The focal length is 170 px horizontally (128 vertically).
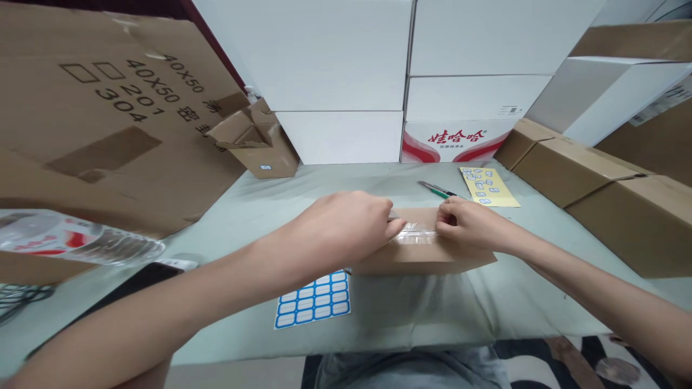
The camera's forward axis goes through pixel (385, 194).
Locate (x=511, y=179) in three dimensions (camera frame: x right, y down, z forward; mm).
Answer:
(410, -66, 556)

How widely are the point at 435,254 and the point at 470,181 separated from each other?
0.405 meters

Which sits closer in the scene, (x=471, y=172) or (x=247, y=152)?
(x=247, y=152)

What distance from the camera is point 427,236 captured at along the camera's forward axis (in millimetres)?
247

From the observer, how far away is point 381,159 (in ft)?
2.021

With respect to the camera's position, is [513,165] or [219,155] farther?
[513,165]

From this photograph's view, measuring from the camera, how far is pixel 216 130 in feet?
1.394

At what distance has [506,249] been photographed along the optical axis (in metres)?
0.175

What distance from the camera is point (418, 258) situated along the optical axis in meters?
0.230

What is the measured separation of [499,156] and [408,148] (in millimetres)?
338

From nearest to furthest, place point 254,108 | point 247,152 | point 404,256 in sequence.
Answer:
point 404,256 → point 247,152 → point 254,108

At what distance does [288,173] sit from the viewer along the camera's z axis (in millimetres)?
563

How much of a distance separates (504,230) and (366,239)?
15.5cm

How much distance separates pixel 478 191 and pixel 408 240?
38.2 cm

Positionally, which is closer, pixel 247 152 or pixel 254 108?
pixel 247 152

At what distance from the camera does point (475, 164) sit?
24.48 inches

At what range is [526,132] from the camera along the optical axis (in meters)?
0.509

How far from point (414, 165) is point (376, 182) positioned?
179 mm

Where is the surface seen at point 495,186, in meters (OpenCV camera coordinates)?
(0.341, -0.035, 0.533)

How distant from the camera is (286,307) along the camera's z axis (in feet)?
0.973

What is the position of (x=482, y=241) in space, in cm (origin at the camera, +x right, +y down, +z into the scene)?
(10.5, 6.8, 18.6)

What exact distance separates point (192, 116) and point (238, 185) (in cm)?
24.7

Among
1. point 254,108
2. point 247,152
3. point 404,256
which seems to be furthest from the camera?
point 254,108
